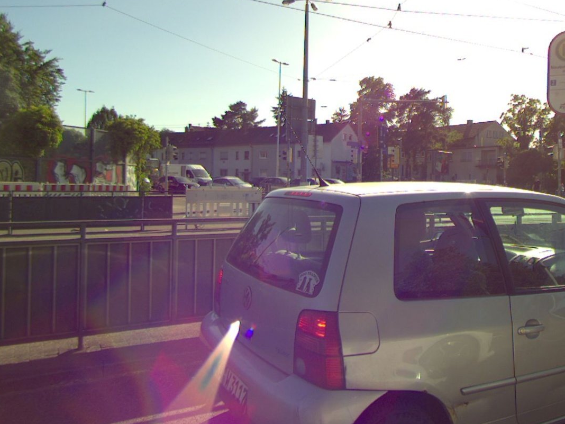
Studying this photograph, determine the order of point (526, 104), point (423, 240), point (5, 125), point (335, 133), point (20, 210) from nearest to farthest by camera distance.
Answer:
point (423, 240) → point (20, 210) → point (5, 125) → point (526, 104) → point (335, 133)

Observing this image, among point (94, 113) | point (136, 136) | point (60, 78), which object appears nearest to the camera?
point (136, 136)

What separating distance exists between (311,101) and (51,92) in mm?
28814

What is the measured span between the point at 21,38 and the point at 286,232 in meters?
51.4

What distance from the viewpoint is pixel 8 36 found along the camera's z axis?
44.5 metres

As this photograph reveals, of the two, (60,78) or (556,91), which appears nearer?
(556,91)

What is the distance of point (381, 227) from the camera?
7.59 ft

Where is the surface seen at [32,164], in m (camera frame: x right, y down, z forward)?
(-10.53, -1.99, 23.43)

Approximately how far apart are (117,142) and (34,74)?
75.0 ft

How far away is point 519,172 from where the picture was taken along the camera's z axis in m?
69.0

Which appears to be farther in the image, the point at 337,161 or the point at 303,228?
the point at 337,161

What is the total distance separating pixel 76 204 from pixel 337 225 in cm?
1205

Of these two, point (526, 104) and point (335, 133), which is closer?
point (526, 104)

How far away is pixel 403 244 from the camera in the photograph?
11.0 ft

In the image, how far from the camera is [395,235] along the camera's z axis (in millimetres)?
3102

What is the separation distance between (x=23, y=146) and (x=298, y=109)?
607 inches

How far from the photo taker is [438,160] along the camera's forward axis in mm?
65692

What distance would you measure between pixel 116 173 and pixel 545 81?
2465 centimetres

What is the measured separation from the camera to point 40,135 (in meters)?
23.0

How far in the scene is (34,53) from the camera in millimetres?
46303

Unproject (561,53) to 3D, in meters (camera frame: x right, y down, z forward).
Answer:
(4.05, -2.19, 7.03)

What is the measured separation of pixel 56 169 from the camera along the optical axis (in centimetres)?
2446

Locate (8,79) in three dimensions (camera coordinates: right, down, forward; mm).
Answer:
(-21594, -10171, 43535)
